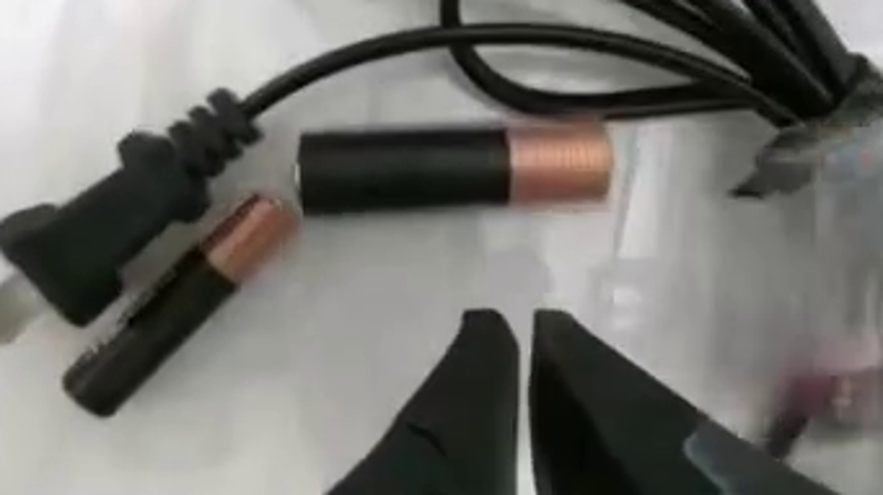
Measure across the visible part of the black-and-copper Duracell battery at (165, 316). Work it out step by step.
True size ≈ 4.5 cm
Edge pixels: (79, 403), (279, 203)
Apparent size = √((279 - 79)² + (403 - 203)²) = 283 px
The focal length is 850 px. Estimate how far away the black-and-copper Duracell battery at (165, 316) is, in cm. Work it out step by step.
Distance = focal length × true size / apparent size = 850 × 4.5 / 283 = 13.5 cm
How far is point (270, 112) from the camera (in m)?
0.146
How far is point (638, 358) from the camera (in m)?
0.152
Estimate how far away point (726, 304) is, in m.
0.153
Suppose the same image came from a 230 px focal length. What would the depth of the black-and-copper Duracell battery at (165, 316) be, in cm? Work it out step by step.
Distance = focal length × true size / apparent size = 230 × 4.5 / 283 = 3.7 cm
